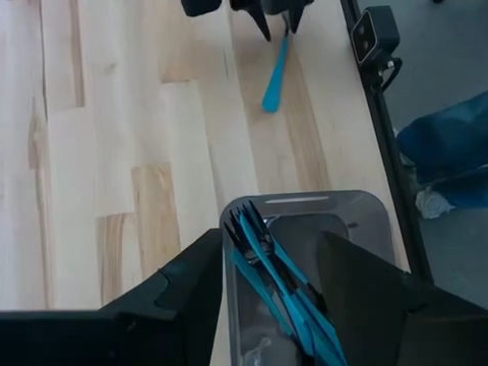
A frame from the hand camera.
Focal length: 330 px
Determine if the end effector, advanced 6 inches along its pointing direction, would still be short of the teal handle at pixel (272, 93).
Yes.
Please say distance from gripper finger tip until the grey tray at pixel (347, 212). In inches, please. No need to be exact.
About 10 inches.
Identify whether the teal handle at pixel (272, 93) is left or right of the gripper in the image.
Right.
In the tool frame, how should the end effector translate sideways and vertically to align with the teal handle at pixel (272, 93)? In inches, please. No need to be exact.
Right by 1 inch / up by 1 inch.
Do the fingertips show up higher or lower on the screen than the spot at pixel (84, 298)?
The fingertips are higher in the image.
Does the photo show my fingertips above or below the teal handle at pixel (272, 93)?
The fingertips appear below the teal handle at pixel (272, 93) in the photo.
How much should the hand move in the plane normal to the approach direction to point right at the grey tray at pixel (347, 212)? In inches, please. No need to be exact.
It's 4 inches to the right and 4 inches down.
